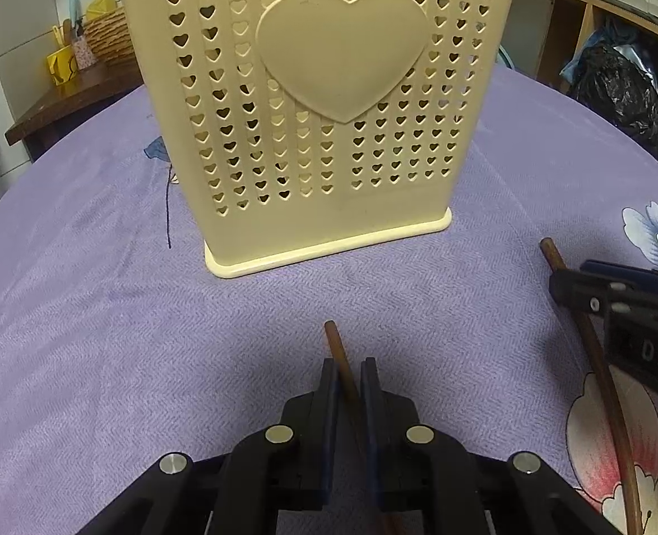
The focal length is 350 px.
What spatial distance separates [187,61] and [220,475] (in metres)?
0.11

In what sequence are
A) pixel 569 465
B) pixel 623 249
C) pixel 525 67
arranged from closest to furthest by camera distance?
pixel 569 465 → pixel 623 249 → pixel 525 67

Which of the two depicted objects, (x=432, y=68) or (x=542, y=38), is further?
(x=542, y=38)

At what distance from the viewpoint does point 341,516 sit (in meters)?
0.09

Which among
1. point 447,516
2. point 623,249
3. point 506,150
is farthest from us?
point 506,150

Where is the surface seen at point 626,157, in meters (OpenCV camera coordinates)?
(0.319, -0.126, 0.254)

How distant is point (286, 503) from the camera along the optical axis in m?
0.06

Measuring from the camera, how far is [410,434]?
0.243 feet

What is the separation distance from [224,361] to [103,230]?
131mm

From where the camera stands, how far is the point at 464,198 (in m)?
0.20

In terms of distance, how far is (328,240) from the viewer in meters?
0.17

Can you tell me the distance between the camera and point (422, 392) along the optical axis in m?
0.12

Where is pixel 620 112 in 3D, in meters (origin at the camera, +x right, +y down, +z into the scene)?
(0.547, -0.308, 0.428)

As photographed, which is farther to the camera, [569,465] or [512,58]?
[512,58]

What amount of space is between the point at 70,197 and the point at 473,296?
0.951ft

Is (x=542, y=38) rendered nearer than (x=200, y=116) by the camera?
No

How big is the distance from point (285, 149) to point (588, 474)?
177 mm

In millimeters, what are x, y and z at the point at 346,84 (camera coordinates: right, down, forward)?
(5, -62, 104)

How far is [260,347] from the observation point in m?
0.14

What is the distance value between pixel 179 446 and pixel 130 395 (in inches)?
1.28

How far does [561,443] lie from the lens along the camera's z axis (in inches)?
3.99

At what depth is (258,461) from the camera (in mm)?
67

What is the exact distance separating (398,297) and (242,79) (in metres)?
0.11
